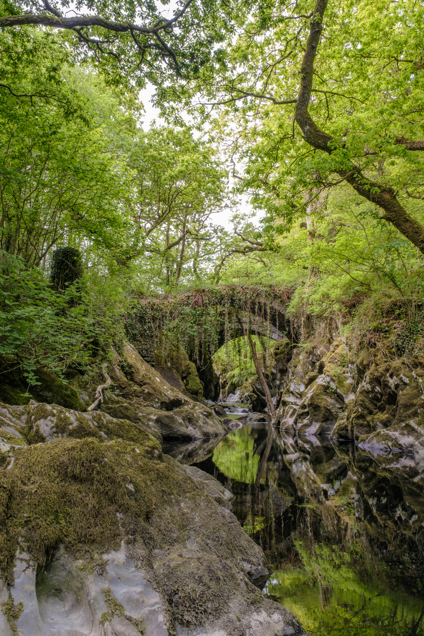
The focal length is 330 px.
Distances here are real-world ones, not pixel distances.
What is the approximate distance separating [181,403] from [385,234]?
857 centimetres

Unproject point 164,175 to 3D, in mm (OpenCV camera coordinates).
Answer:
(-1948, -5868, 13617)

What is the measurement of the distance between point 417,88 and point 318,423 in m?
10.3

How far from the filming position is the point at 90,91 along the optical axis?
14.8 m

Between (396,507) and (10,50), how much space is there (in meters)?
9.14

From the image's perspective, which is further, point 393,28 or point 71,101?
point 393,28

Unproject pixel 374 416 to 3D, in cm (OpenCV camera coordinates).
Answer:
(464, 282, 947)

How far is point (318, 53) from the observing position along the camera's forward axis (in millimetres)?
7703

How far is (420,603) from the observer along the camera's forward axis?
239 centimetres

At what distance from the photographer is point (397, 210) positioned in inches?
247

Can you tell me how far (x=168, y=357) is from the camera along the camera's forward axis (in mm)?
16531

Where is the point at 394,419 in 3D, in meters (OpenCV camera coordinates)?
(4.69, 2.60, 8.49)

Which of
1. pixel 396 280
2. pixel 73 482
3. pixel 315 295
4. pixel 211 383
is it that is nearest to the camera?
pixel 73 482

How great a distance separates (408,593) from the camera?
8.28 feet

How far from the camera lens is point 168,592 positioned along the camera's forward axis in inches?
72.3

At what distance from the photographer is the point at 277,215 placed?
267 inches

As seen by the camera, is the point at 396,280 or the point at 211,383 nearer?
the point at 396,280

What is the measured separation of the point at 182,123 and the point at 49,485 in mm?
7561

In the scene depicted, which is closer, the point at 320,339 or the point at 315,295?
the point at 315,295

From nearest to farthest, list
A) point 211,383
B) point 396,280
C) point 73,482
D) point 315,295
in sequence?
1. point 73,482
2. point 396,280
3. point 315,295
4. point 211,383

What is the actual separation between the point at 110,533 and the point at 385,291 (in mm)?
10168

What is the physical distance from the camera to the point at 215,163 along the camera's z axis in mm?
14367

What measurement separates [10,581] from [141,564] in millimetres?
689
